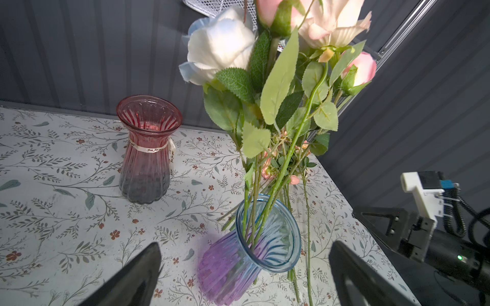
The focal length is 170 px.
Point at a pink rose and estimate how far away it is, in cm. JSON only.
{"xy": [365, 62], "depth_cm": 24.1}
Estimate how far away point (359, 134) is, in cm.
78.4
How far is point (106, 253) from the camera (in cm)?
31.7
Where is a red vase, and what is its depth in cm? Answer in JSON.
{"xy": [148, 115], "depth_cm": 32.9}
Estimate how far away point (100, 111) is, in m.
0.54
